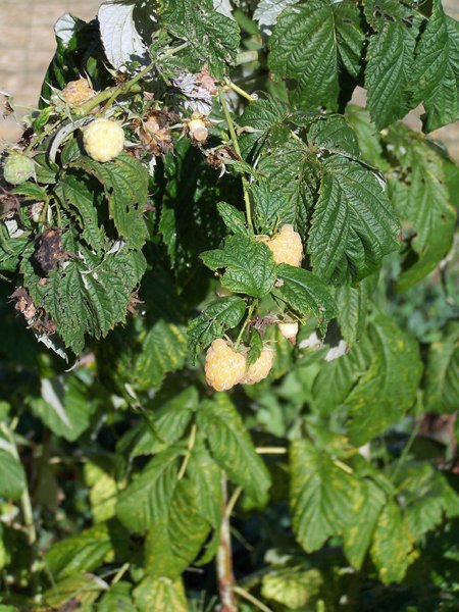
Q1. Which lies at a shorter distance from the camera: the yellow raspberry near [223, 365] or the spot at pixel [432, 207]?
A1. the yellow raspberry near [223, 365]

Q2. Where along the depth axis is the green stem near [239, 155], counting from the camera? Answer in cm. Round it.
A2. 59 centimeters

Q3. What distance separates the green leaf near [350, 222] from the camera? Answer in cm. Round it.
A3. 61 centimeters

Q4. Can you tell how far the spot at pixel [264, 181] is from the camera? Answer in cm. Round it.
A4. 59 centimeters

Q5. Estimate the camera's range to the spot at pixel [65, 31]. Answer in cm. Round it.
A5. 67 centimeters

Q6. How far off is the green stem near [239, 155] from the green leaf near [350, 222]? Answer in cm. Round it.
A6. 6 centimeters

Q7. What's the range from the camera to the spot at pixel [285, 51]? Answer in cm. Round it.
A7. 66 centimeters

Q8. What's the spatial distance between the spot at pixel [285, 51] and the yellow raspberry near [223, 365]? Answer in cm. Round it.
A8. 18 centimeters

